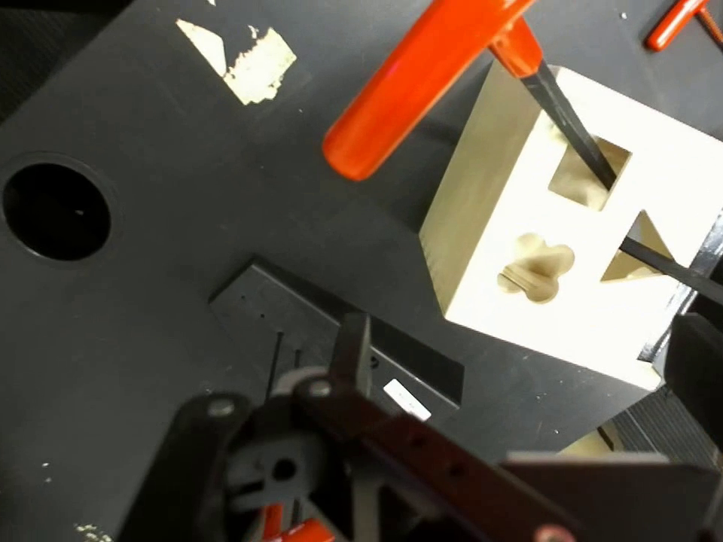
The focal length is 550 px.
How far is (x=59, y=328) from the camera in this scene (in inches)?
17.93

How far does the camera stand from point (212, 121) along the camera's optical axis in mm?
393

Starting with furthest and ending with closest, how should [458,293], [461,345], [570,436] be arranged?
[570,436]
[461,345]
[458,293]

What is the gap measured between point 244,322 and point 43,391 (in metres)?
0.185

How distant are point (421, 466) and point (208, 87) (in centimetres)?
35.5

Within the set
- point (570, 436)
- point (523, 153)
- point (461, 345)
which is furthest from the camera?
point (570, 436)

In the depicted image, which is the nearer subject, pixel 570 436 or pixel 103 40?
pixel 103 40

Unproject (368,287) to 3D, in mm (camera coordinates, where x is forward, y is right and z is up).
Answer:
(442, 6, -14)

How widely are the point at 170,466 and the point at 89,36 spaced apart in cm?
110.5

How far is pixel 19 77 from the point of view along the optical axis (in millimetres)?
1067

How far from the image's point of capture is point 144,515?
85mm

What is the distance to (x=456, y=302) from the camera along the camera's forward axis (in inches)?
11.48

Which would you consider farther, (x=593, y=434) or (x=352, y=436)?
(x=593, y=434)

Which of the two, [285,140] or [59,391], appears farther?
[59,391]

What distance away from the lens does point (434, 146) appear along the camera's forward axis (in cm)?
39.8

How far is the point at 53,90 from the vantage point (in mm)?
388

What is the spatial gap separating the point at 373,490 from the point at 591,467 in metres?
0.038

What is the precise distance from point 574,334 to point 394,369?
158 mm

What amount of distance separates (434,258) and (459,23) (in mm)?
213

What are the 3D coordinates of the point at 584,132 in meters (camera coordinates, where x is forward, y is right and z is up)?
(0.252, 0.105, 0.065)

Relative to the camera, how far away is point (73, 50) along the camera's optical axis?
102.0 centimetres

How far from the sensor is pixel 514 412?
0.495 meters

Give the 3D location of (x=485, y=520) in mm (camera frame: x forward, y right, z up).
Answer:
(71, 16, -33)
